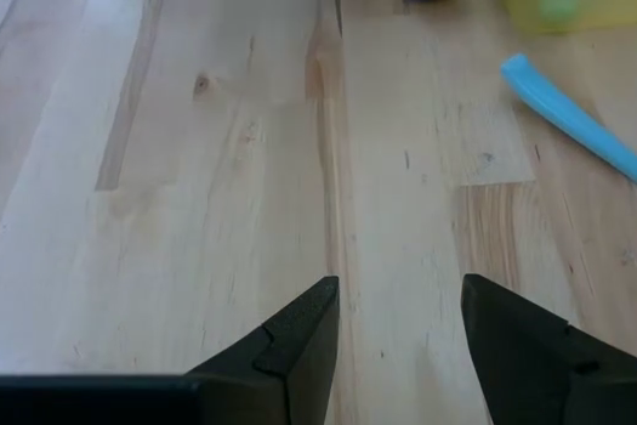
Query: If the gripper moved sideways into the light-blue stick-like handle, which side of the gripper, right or left, would lead into the contact, as the camera sees it?
Result: Right
Query: If the gripper is at the image centre, which way, right or left, must it move in the image to get away from the light-blue stick-like handle?
Result: Left
